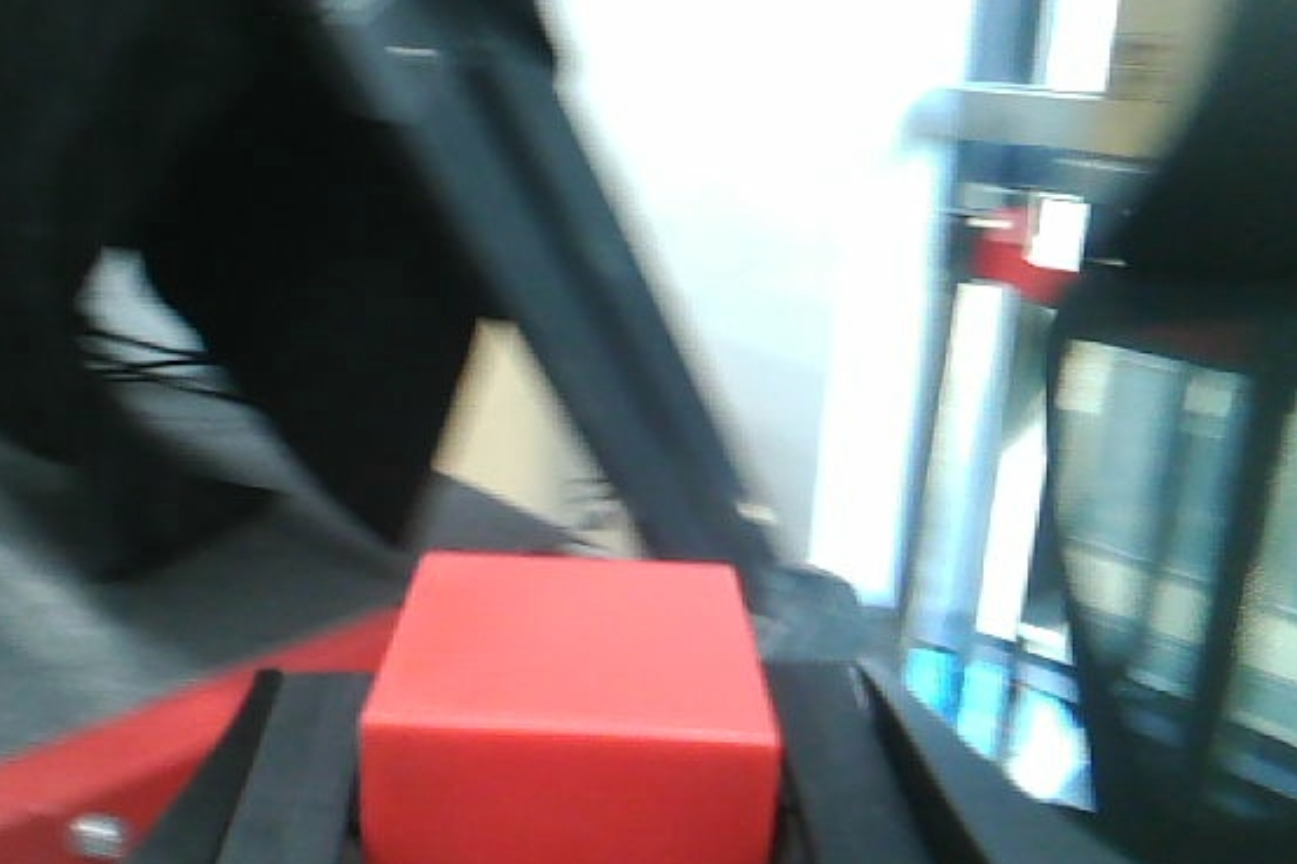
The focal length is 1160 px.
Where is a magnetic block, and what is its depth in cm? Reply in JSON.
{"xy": [570, 745], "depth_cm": 8.7}
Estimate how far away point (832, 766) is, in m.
0.091
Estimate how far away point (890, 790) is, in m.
0.091
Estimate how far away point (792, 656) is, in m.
0.423
